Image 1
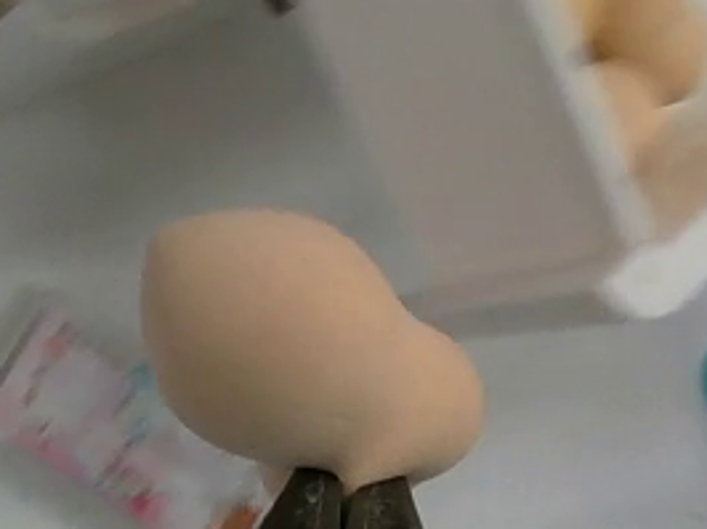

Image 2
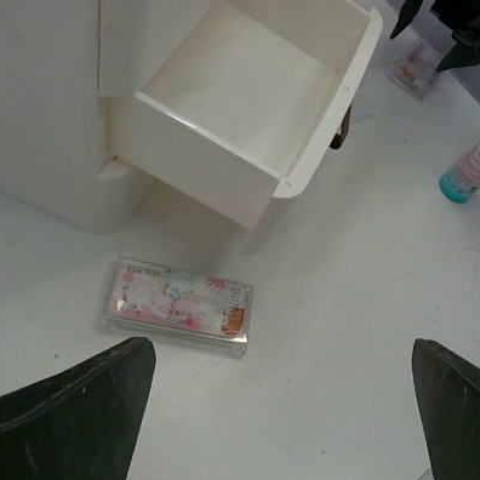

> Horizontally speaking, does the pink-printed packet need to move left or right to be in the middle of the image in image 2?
Right.
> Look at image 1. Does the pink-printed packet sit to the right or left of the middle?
Left.
